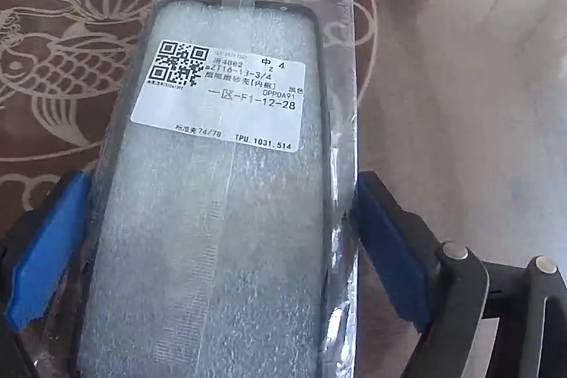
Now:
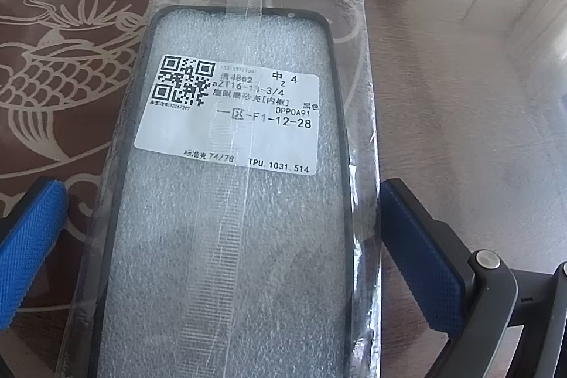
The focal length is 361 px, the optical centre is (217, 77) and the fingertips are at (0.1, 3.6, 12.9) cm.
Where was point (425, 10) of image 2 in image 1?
[439, 24]
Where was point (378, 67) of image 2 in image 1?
[391, 79]
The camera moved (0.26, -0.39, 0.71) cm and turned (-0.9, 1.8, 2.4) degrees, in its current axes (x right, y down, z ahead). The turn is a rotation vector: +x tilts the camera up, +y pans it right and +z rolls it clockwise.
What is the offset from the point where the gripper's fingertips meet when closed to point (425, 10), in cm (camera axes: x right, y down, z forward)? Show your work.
Same point in image 1: (439, 24)
Lens distortion: too large to triangulate
Depth ≈ 16.9 cm
Right of the camera ≈ 11.2 cm
Down from the camera ≈ -3.6 cm
Offset = (right, down, depth) - fingertips = (11.2, -3.6, 16.9) - (0.1, 3.6, 12.9) = (11.1, -7.2, 4.0) cm
Between the fingers? no
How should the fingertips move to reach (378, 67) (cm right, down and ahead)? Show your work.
Same point in image 1: (391, 79)
Lens distortion: too large to triangulate
Depth ≈ 14.6 cm
Right of the camera ≈ 7.0 cm
Down from the camera ≈ -0.4 cm
Offset = (right, down, depth) - fingertips = (7.0, -0.4, 14.6) - (0.1, 3.6, 12.9) = (6.9, -4.0, 1.7) cm
Between the fingers? no
